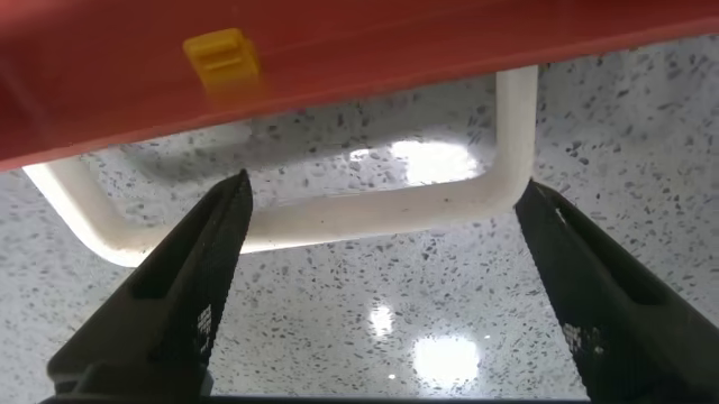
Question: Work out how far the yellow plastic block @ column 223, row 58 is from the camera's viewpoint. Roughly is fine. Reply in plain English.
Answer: 11 cm, roughly.

